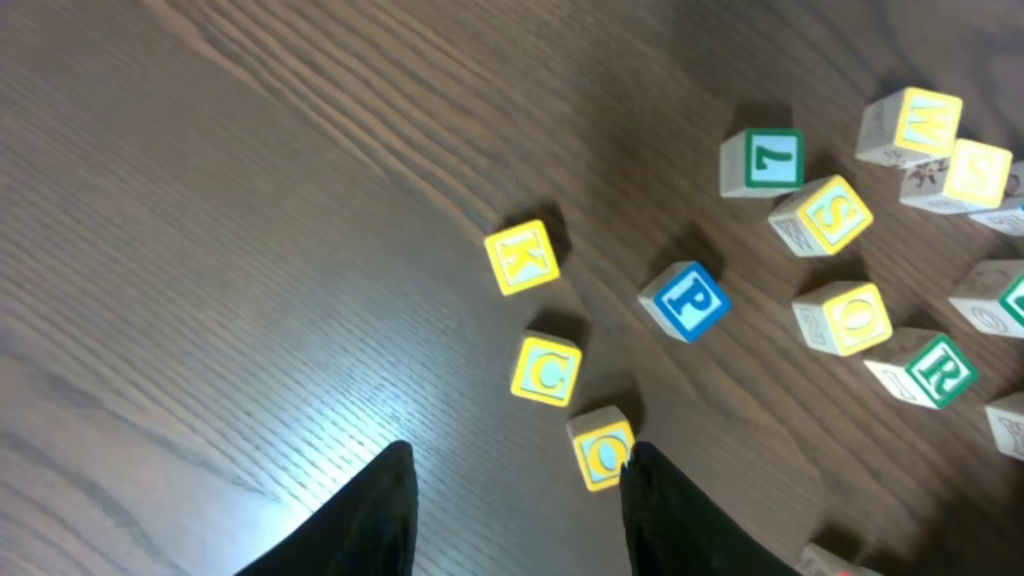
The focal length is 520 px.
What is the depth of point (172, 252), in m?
0.28
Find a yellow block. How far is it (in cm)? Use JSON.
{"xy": [520, 253], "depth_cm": 25.4}
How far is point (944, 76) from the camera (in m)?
0.29
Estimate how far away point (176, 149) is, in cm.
27.9
